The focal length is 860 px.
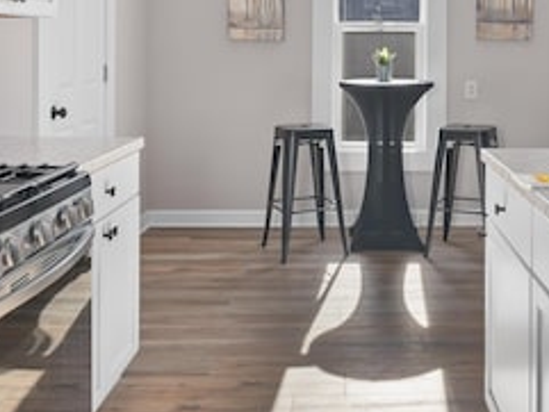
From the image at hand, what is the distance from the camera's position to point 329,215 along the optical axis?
5.73m

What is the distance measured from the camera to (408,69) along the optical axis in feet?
18.5

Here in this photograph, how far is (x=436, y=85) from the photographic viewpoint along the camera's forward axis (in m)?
5.55

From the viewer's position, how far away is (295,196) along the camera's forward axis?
5.63 meters

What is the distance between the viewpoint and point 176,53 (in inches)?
223

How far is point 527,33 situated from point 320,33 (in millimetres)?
1366

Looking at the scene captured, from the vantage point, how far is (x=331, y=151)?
5131 millimetres

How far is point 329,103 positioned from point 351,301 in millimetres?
1854

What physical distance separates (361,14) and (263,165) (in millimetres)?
1202

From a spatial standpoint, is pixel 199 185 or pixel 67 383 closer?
pixel 67 383

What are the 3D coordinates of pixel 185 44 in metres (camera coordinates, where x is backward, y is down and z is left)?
(-5.66, -1.08, 0.58)

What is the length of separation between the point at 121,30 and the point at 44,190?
317cm

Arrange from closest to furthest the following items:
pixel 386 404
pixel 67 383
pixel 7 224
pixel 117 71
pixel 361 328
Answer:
pixel 7 224 → pixel 67 383 → pixel 386 404 → pixel 361 328 → pixel 117 71

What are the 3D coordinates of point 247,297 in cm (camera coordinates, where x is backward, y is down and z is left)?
(-425, 43, 12)

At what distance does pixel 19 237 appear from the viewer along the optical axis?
1.78 meters

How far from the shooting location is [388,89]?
4.90 meters

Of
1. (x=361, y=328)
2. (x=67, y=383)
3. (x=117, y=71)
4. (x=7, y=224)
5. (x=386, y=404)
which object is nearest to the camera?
(x=7, y=224)

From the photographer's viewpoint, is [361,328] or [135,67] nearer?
[361,328]

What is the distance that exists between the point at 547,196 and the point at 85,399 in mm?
1244

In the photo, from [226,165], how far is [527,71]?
2.09 metres

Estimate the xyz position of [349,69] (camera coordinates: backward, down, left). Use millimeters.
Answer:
(-5670, -921, -508)

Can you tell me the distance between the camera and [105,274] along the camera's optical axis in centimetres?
283

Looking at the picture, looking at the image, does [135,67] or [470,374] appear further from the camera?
[135,67]
